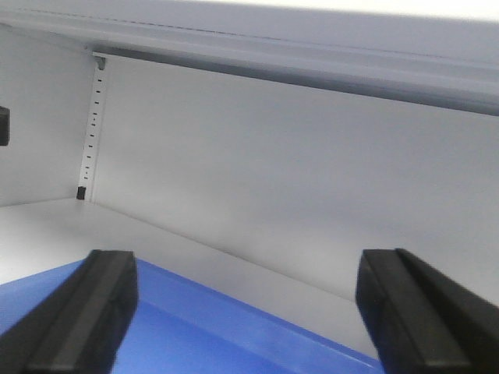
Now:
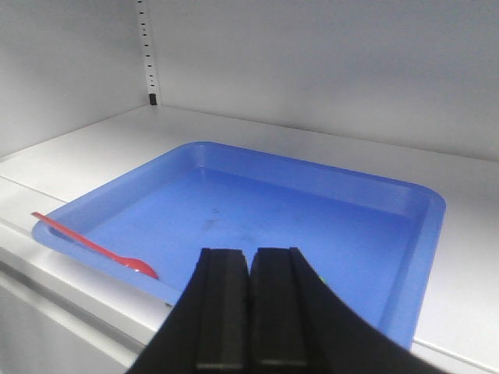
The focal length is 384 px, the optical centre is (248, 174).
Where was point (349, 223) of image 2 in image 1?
out of view
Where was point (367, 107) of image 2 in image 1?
[315, 249]
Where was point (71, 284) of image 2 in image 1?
out of view
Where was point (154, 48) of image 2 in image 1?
[100, 140]
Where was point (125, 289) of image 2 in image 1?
out of view
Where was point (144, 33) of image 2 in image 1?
[93, 123]
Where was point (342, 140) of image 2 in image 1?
[284, 281]
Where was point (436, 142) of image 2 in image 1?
hidden
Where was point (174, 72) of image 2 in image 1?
[114, 169]
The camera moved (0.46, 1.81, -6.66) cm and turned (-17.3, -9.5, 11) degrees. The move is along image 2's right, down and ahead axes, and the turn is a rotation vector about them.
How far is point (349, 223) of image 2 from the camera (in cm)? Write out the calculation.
Same point in image 1: out of view, so can't triangulate
Depth ≈ 39.2 cm
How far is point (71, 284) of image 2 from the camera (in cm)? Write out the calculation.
Same point in image 1: out of view, so can't triangulate
Depth ≈ 33.5 cm
